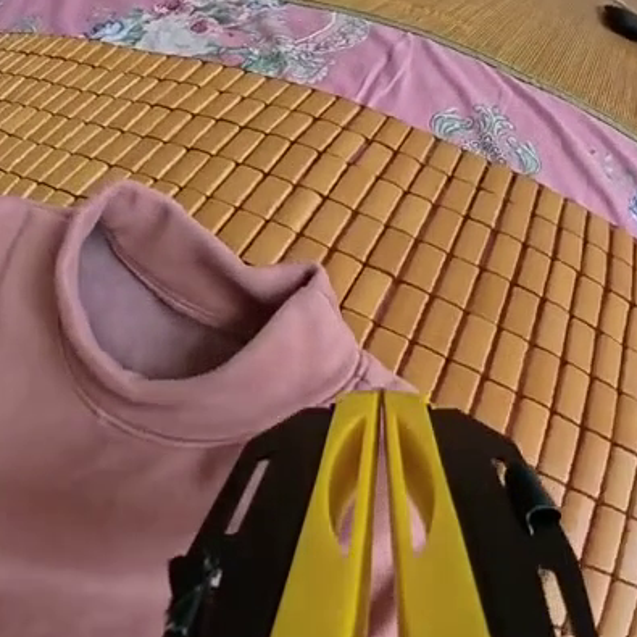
- Say how much deeper the spot at pixel (566, 312) sits than the spot at pixel (141, 510).
- ~78 mm
- Say how much deeper the spot at pixel (379, 100) sits than the spot at pixel (521, 329).
- ~114 mm
- Say how much deeper the spot at pixel (436, 178) sits than the spot at pixel (116, 518).
- ~135 mm
- Based on this photo, what's the distance between the spot at pixel (379, 100) and the spot at pixel (436, 178)?
- ~105 mm
